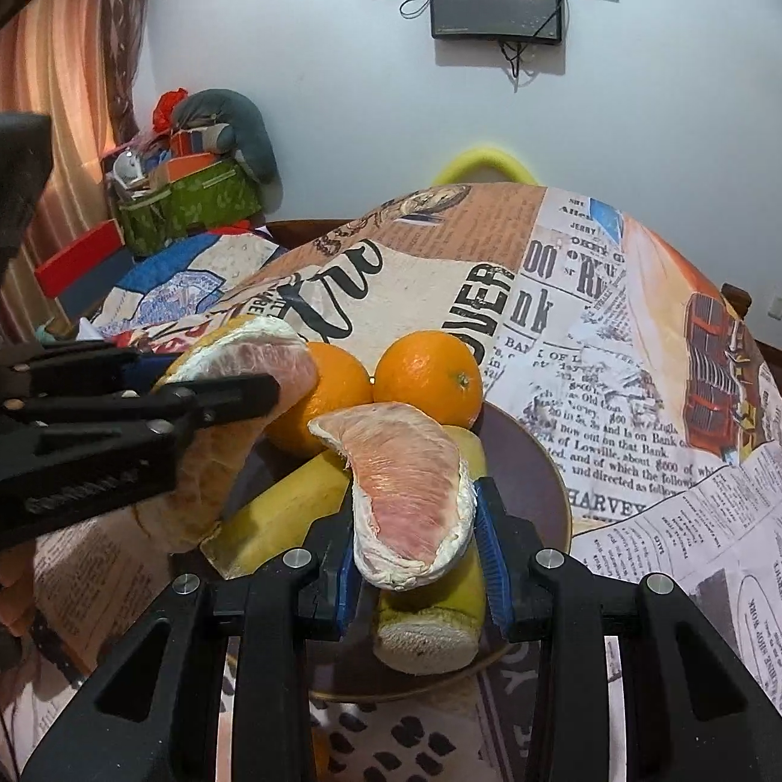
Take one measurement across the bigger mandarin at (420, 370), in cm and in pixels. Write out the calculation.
True size ~ 5.7 cm
Opposite edges: (381, 356), (482, 392)
Apparent size = sqrt((482 - 381)**2 + (392 - 356)**2) = 107 px
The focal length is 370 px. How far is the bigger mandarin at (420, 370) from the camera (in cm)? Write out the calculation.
Depth = focal length * true size / apparent size = 370 * 5.7 / 107 = 19.7 cm
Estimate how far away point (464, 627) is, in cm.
9.5
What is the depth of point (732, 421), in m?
0.208
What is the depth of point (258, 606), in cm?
6.0
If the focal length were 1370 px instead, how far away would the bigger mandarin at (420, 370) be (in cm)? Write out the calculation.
Depth = focal length * true size / apparent size = 1370 * 5.7 / 107 = 73.0 cm
